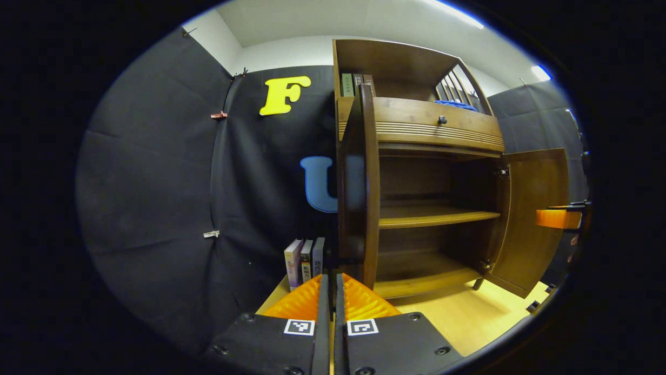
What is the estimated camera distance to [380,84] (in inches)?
30.73

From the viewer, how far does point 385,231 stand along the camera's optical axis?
78.4 centimetres

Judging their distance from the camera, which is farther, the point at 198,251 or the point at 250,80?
the point at 250,80

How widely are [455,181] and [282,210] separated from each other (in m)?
0.903

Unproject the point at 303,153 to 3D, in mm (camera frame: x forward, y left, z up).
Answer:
(855, 149, 197)

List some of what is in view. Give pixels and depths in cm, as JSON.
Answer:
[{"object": "dark handle", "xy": [442, 120], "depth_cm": 37.2}]

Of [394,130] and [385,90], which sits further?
[385,90]

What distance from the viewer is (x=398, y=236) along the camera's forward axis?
30.67 inches

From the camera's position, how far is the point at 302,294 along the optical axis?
0.096 metres

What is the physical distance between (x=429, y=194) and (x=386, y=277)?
0.483 meters

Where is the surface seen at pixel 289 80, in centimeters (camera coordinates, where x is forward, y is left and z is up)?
(85.6, 26.5, 75.7)

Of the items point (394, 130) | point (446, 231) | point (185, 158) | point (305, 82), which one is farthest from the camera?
point (305, 82)

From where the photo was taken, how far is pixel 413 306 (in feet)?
1.421

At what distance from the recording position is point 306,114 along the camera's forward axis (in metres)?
0.854

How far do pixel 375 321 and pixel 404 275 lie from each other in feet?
2.198

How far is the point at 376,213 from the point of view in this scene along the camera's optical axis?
13.5 cm

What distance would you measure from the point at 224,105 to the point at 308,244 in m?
1.011

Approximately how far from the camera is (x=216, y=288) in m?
0.642
